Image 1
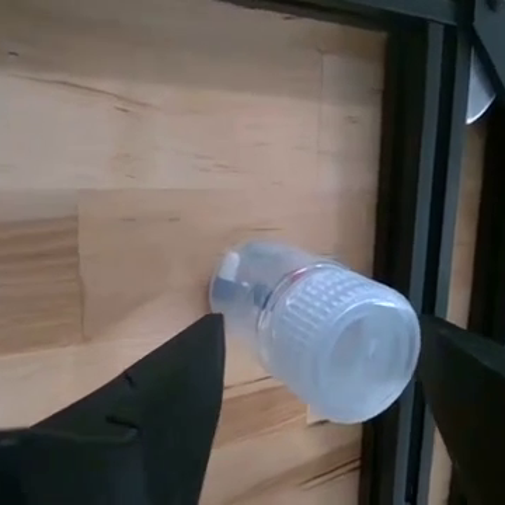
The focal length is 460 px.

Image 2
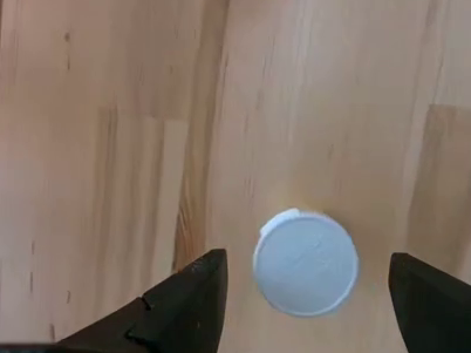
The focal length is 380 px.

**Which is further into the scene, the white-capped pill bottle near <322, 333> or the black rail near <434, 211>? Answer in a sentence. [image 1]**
The black rail is the farther one.

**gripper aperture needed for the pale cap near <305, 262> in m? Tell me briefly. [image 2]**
About 0.027 m across.

